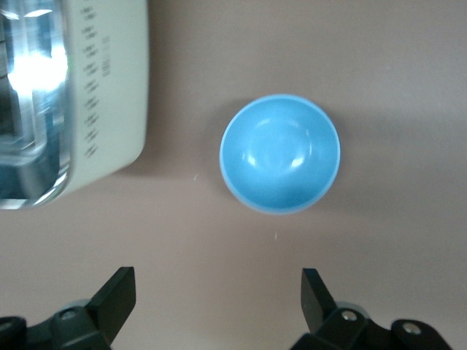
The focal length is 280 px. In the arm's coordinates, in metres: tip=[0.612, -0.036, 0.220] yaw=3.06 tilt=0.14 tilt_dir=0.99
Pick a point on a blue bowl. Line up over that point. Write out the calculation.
Blue bowl: at (279, 156)
Going straight down, the gripper lands at: (239, 189)
Offset right in the picture ≈ 0.052 m
Offset up in the picture ≈ 0.047 m
Picture right, in the arm's axes = (cos(yaw), sin(yaw)) = (cos(3.06), sin(3.06)) = (-0.997, 0.082)
Picture up, in the arm's axes = (-sin(yaw), cos(yaw)) = (-0.082, -0.997)
Move = offset right * picture right + offset up * picture up = 0.052 * (-0.997, 0.082) + 0.047 * (-0.082, -0.997) = (-0.056, -0.043) m
New position = tip + move = (0.612, -0.036) + (-0.056, -0.043) = (0.556, -0.079) m
Distance to move = sqrt((-0.056)^2 + (-0.043)^2) = 0.071 m
Lined up before moving (within 0.02 m)? 0.071 >= 0.02, so no
